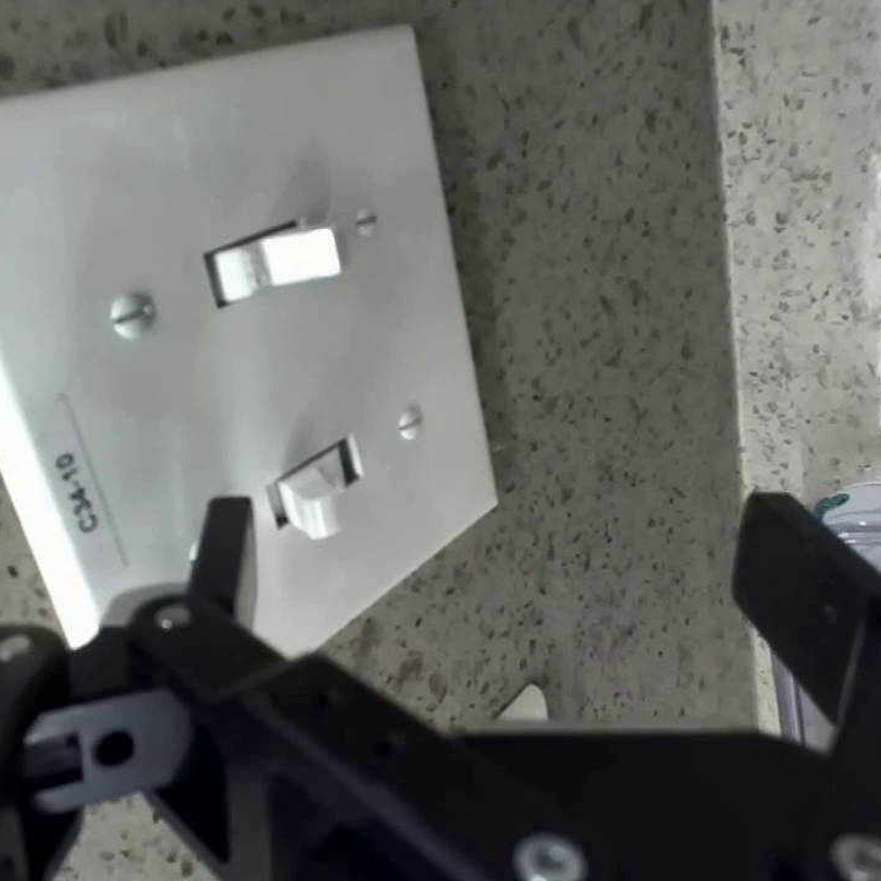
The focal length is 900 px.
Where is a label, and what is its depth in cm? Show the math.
Location: (80, 499)
Edge pixels: (55, 431), (105, 566)
Span in pixels = √((105 − 55)² + (566 − 431)²) = 144 px
True span ≈ 2.4 cm
Distance from the camera = focal length × true span ÷ span in pixels = 900 × 2.4 ÷ 144 = 15.0 cm
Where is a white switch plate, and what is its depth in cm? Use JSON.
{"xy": [69, 191], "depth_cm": 13.8}
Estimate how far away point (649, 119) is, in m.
0.270
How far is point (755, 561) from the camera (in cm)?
15.5
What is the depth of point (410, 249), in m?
0.195
